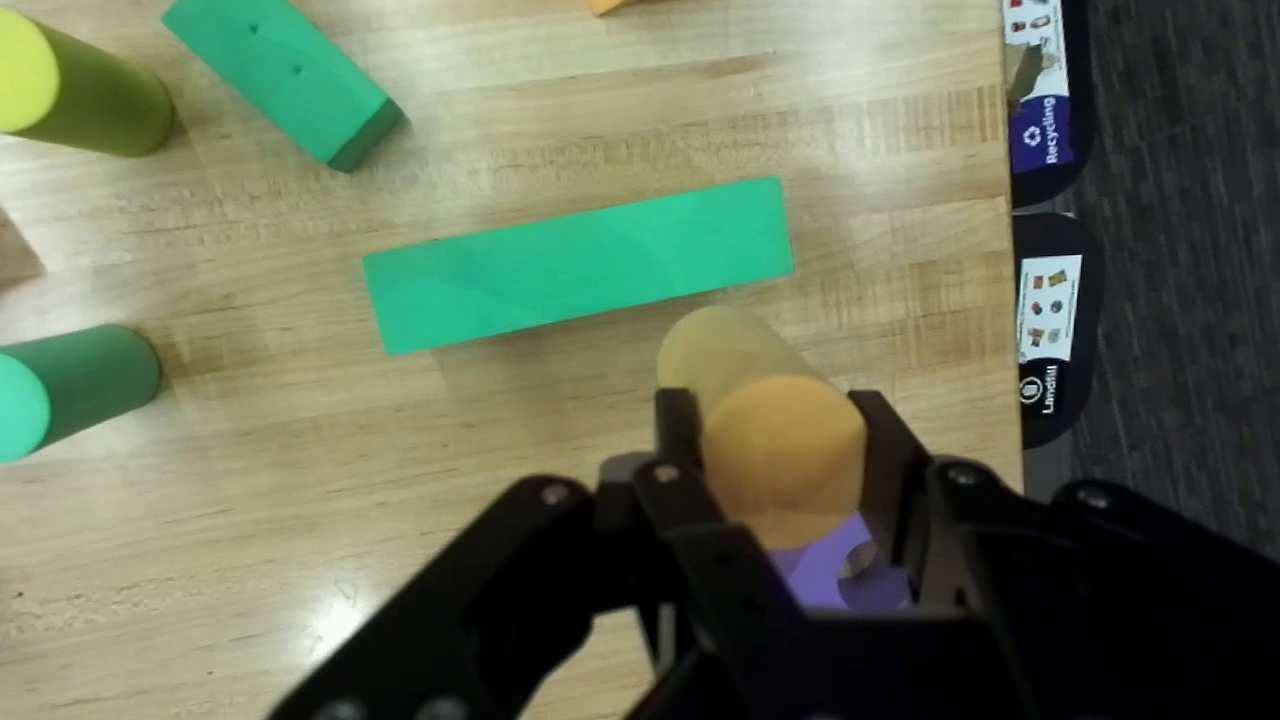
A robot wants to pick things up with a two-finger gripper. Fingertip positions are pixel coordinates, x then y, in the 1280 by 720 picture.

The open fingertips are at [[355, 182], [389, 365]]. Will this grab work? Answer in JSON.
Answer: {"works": false, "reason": "off_balance"}

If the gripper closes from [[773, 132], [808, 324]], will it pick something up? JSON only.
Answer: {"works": false, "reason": "off_balance"}

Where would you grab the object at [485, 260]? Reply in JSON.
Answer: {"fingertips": [[565, 188], [595, 333]]}

